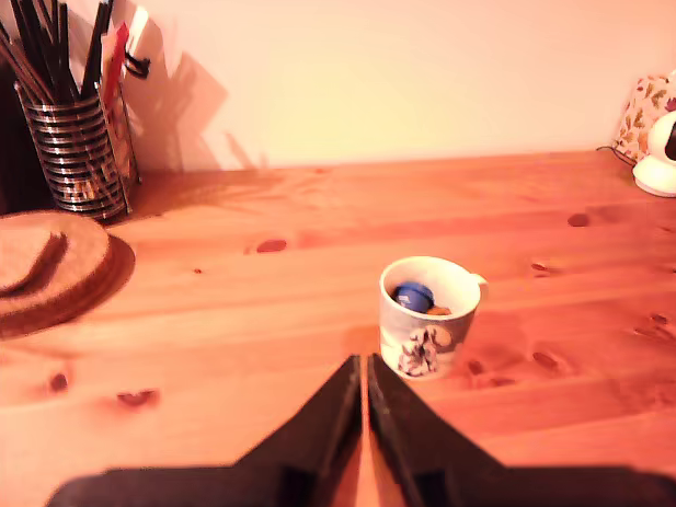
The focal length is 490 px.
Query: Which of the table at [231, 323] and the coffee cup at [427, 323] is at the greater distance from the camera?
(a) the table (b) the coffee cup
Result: a
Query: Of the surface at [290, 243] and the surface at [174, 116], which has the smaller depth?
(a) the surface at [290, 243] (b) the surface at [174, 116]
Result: a
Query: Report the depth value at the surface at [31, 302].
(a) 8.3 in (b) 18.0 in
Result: b
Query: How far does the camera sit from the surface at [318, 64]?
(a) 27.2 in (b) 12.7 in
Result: a
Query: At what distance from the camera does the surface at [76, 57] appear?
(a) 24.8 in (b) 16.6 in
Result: a
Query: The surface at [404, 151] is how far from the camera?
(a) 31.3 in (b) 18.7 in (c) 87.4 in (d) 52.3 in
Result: a
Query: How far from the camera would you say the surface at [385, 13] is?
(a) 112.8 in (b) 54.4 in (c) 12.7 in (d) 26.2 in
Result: d
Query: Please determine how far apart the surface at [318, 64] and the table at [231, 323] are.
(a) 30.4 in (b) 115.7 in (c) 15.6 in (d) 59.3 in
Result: c
